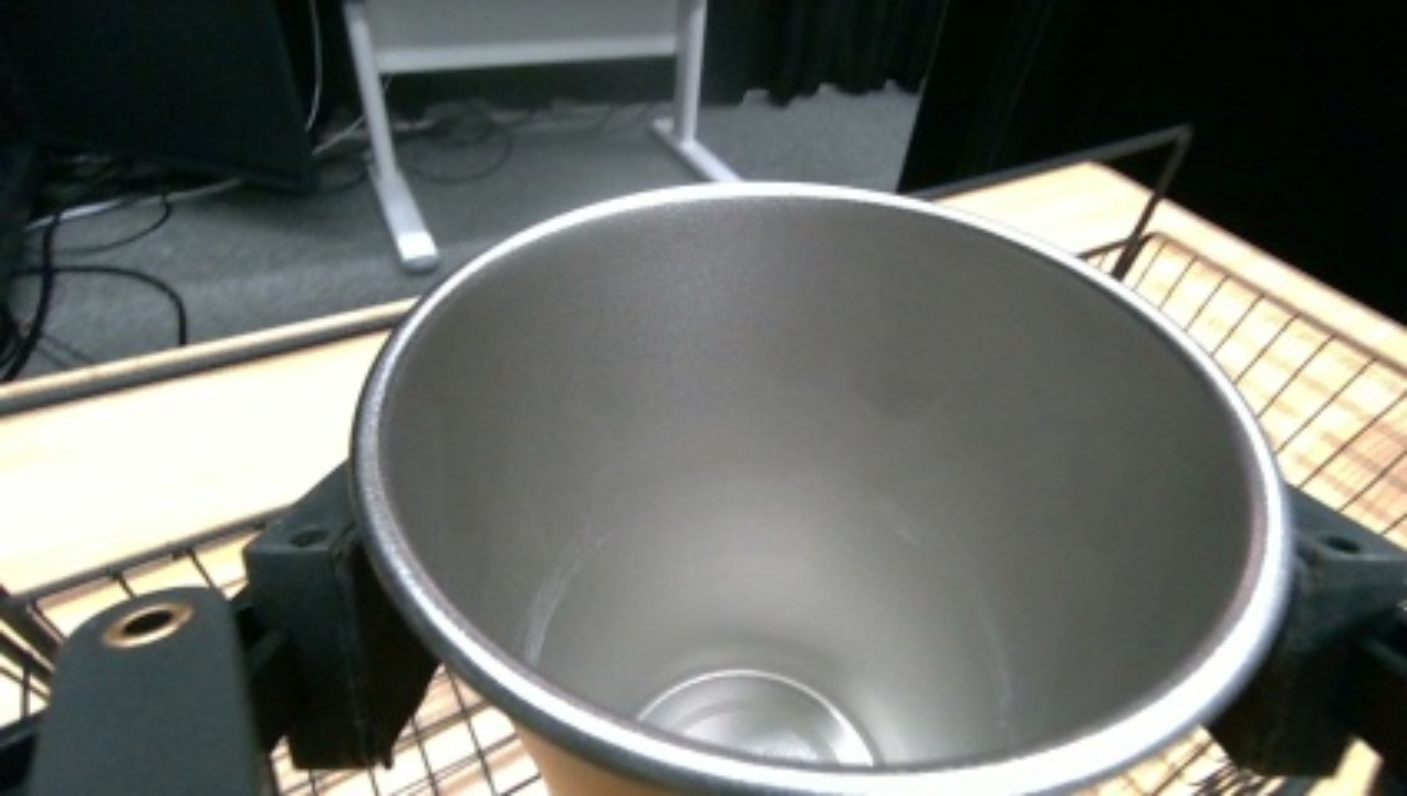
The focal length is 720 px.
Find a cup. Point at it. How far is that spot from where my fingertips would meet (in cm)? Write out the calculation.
Where the fingertips would meet: at (765, 446), depth ~ 11.4 cm
Cup: at (821, 499), depth ~ 11.7 cm
Ahead = object depth - fingertip depth = 11.7 - 11.4 = 0.3 cm
Right of the fingertips ~ 0.9 cm
Down from the fingertips ~ 0.9 cm
Distance = sqrt(ahead**2 + right**2 + down**2) = sqrt(0.3**2 + 0.9**2 + 0.9**2) = 1.3 cm
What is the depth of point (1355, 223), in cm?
91.3
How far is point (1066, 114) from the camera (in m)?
1.28
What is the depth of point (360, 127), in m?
1.71
